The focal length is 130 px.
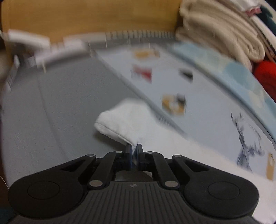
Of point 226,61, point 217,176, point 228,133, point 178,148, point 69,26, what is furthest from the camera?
point 226,61

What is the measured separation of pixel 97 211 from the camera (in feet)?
0.13

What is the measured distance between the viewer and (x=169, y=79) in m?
0.38

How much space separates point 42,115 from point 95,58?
266mm

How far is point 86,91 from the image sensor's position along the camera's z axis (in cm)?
28.2

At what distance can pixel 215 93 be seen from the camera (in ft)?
1.25

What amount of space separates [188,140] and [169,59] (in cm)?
38.1

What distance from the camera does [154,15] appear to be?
563 millimetres

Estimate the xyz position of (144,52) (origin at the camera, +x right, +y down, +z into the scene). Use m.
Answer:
(0.039, -0.265, 0.488)

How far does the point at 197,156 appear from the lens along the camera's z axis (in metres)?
0.21

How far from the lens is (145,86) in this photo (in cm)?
33.2

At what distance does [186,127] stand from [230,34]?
643mm

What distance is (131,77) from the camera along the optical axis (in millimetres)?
349

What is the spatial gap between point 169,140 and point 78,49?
455mm

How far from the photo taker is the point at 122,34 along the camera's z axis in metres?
0.56

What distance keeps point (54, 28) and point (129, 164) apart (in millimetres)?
560

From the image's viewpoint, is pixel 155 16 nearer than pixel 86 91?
No

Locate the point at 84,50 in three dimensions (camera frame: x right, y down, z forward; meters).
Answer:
(-0.193, -0.248, 0.418)

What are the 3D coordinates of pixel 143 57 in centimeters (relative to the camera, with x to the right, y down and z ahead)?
(3.2, -21.9, 45.1)

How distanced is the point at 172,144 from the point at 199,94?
229 mm

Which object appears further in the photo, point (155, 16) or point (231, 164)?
point (155, 16)

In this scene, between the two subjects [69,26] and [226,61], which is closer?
[69,26]

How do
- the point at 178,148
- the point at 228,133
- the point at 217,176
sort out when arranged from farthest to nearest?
the point at 228,133 > the point at 178,148 > the point at 217,176
